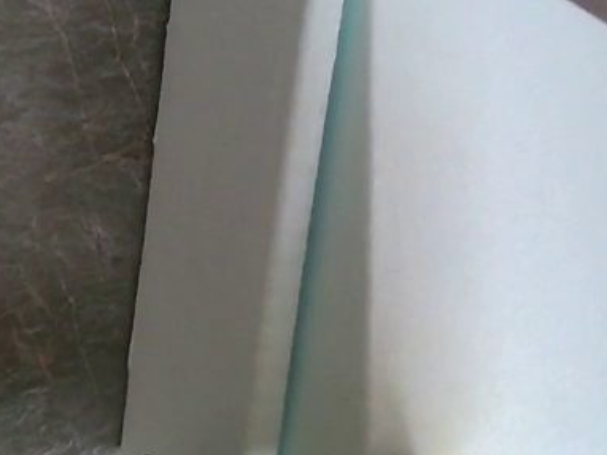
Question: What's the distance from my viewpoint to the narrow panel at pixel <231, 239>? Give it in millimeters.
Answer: 95 millimeters.

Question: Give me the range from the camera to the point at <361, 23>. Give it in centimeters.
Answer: 8.8 centimeters.

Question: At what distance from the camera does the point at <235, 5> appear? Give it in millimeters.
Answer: 97 millimeters.

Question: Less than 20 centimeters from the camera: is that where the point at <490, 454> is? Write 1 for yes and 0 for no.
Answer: 1

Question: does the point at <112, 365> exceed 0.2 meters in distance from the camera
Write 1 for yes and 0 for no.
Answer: 0

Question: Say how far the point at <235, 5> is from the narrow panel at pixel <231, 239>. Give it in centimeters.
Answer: 3.6 centimeters.

